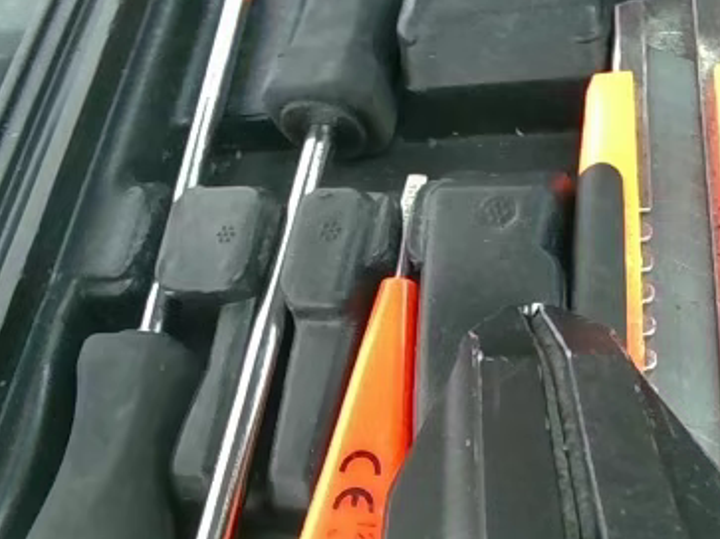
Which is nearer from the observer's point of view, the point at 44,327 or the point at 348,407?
the point at 348,407

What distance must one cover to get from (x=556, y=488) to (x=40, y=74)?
0.133 metres

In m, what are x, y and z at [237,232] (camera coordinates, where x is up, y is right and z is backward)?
(0.006, -0.019, -0.129)

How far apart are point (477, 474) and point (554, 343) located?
24 mm

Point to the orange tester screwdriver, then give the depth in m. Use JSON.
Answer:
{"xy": [354, 492], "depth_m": 0.103}

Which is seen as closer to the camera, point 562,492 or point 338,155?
point 562,492

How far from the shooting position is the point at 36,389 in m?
0.131

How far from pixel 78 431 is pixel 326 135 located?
2.41 inches

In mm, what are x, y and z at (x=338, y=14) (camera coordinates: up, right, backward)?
(45, -4, -142)

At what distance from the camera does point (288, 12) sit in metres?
0.161

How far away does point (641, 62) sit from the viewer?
4.79 inches

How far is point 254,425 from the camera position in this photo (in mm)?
116

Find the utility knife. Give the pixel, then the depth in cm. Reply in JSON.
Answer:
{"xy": [685, 211], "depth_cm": 10.7}

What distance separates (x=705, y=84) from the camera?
0.379ft

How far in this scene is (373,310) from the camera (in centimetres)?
11.6

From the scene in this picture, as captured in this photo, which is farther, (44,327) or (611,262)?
(44,327)

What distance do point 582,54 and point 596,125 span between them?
0.056 ft

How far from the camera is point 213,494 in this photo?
11.3 cm

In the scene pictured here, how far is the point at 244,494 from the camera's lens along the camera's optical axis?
114 mm
